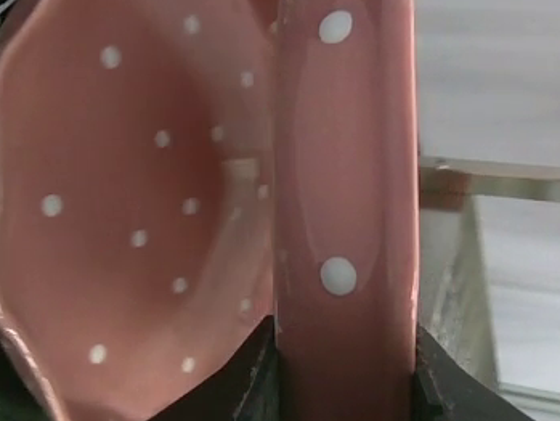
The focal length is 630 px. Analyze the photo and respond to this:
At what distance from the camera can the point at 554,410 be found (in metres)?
0.975

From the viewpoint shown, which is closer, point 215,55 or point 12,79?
point 12,79

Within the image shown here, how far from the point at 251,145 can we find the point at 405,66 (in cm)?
17.0

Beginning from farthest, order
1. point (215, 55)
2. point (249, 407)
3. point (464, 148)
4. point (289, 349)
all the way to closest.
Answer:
point (464, 148) → point (215, 55) → point (289, 349) → point (249, 407)

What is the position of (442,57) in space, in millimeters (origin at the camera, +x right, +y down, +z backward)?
(113, -107, -434)

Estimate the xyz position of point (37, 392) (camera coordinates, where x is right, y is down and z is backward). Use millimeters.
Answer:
(-70, 53, -188)

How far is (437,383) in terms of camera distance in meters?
0.097

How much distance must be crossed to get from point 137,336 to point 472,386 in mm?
152

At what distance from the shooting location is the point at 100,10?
20.0 cm

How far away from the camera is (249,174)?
0.272m

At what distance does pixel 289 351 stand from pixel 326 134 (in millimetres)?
40

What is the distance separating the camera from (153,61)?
0.221m

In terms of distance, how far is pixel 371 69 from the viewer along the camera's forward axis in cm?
10.6

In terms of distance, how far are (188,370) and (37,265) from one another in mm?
84

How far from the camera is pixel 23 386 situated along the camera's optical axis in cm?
19.6

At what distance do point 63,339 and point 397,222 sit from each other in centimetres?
13.1

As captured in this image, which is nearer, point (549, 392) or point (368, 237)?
point (368, 237)

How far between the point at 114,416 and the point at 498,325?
702mm

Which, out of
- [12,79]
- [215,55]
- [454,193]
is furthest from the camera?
[454,193]

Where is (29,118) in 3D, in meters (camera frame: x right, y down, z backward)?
(-0.068, -0.025, -0.182)

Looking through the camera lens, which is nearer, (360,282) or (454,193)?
(360,282)

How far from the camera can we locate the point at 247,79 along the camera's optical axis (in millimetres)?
265

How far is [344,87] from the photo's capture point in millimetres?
107
